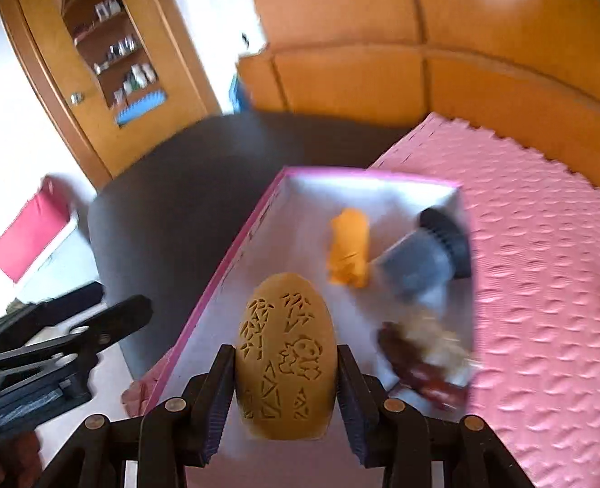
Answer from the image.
Q: Determine the distance from the pink-rimmed tray near [240, 251] to the spot at pixel [347, 130]. Measure in centimeters. Round it.
A: 36cm
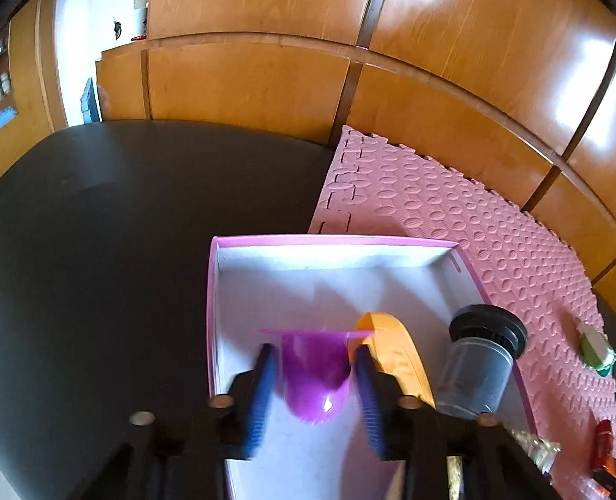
Q: Determine the distance from the purple cup near [314, 374] to the pink-rimmed tray near [337, 241]. Measure in centimeters. Round it.
A: 9cm
